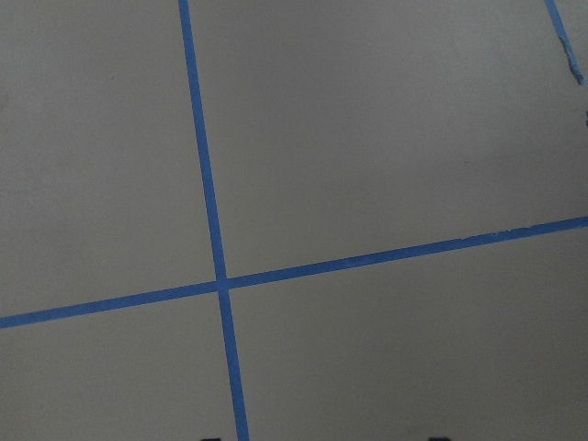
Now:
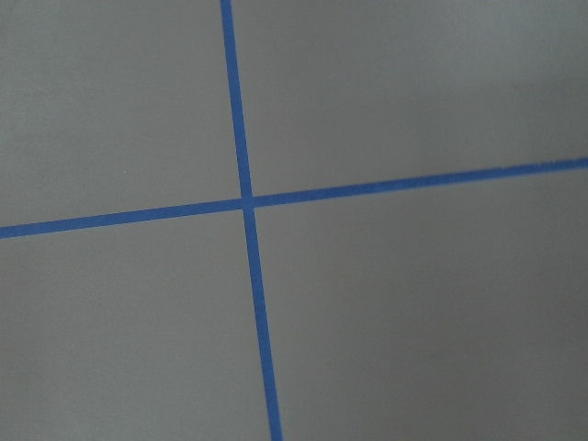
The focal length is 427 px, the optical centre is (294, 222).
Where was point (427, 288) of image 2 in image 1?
[400, 359]
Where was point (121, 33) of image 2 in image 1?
[101, 132]
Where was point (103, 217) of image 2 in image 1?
[83, 306]
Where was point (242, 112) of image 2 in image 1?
[215, 199]
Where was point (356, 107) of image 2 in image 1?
[322, 189]
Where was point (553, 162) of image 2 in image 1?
[509, 230]
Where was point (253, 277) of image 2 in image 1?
[229, 358]
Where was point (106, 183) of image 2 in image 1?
[86, 272]
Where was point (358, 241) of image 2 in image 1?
[330, 316]
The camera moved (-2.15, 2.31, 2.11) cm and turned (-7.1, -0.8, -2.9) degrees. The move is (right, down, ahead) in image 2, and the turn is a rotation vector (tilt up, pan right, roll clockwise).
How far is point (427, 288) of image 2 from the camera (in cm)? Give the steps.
Same point in image 1: (400, 359)
Lens distortion: small
With the camera's turn undone = (400, 359) rotated by (7.1, 0.8, 2.9) degrees = (397, 308)
Shift in x = 397 - 427 = -30 px
Pixels from centre = 397 - 294 = 103 px
Depth = (focal length × move right - pixels from centre × move ahead) / shift = (427 × (-2.15) - 103 × 2.11) / (-30) = (-918.05 - 217.33) / (-30) = -1135.38 / (-30) = 37.8 cm
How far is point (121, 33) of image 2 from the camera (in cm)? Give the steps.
Same point in image 1: (101, 132)
Lens distortion: small
With the camera's turn undone = (101, 132) rotated by (7.1, 0.8, 2.9) degrees = (108, 66)
Shift in y = 66 - 33 = 33 px
Pixels from centre = 66 - 222 = -156 px
Depth = (focal length × move down - pixels from centre × move ahead) / shift = (427 × 2.31 - (-156) × 2.11) / 33 = (986.37 - (-329.16)) / 33 = 1315.53 / 33 = 39.9 cm
